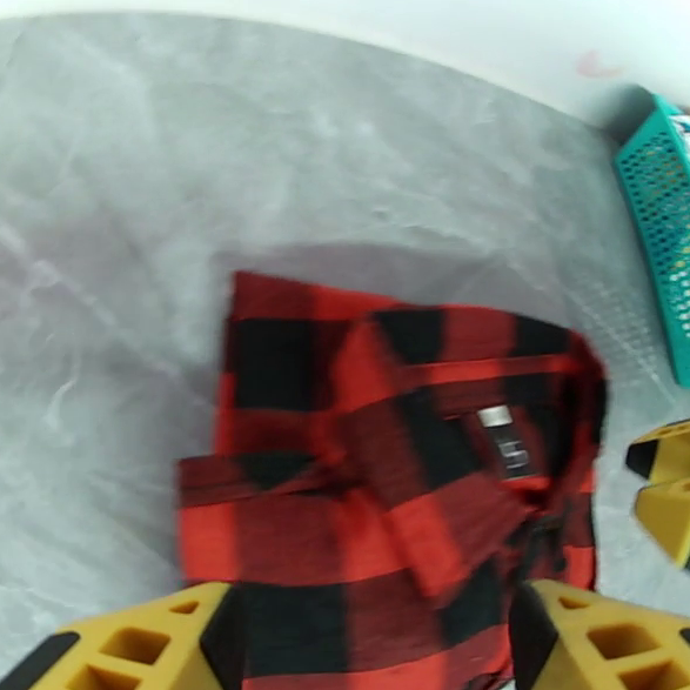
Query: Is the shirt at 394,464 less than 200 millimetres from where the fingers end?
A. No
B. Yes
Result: B
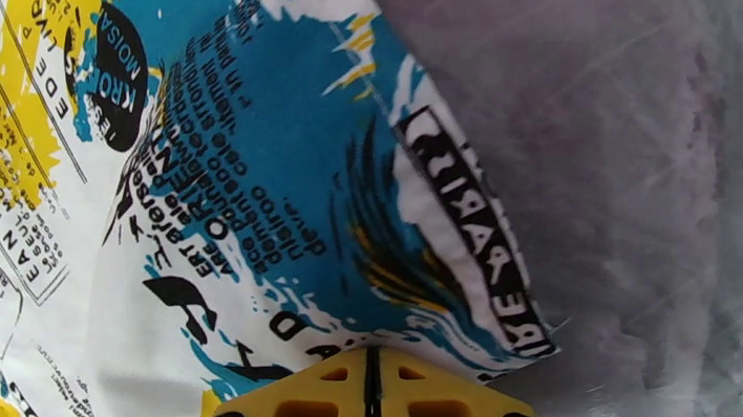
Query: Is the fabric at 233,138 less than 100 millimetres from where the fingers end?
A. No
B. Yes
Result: B
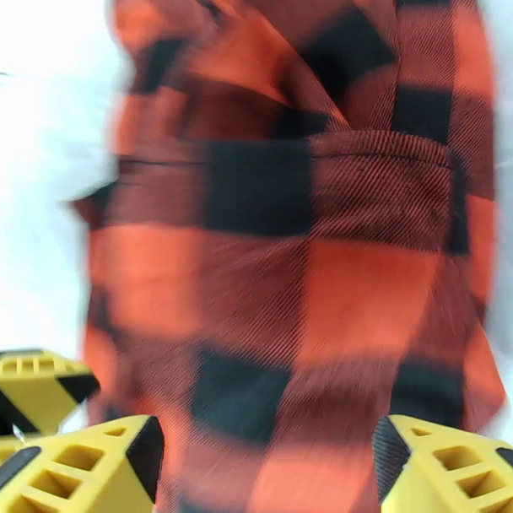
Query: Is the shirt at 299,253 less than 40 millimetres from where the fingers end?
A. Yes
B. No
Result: B
